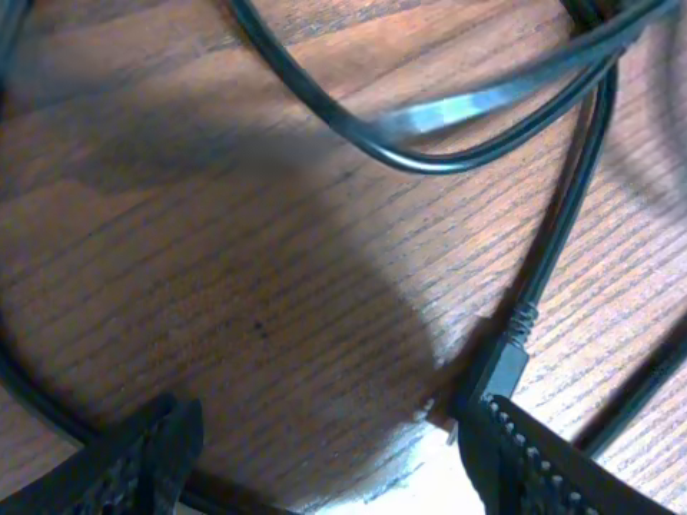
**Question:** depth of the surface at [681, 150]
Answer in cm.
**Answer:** Seen from the camera, the surface at [681, 150] lies at a depth of 12.3 centimeters.

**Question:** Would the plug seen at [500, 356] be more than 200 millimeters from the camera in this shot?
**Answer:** no

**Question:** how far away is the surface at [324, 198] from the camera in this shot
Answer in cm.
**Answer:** From where the picture was taken, the surface at [324, 198] is about 10.4 centimeters away.

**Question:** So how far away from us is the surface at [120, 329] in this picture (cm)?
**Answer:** Measured from the camera, the surface at [120, 329] is 9.5 centimeters away.

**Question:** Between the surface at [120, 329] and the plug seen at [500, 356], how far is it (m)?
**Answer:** The distance of the plug seen at [500, 356] from the surface at [120, 329] is about 0.083 meters.

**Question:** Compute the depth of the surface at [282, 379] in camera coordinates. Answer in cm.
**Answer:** The surface at [282, 379] lies at roughly 10.2 centimeters from the camera.

